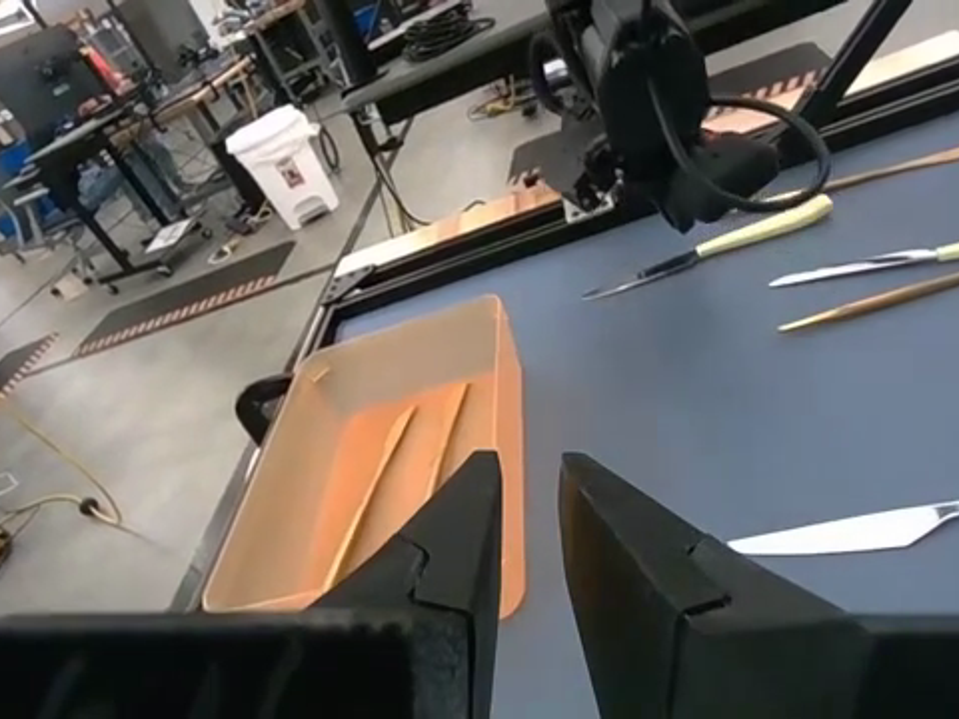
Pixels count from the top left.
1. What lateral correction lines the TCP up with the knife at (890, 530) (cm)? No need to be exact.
Around 19 cm right.
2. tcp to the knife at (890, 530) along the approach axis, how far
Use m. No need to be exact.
Around 0.17 m forward.
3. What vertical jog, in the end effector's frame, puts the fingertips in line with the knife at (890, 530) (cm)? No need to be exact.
You'd move 13 cm down.
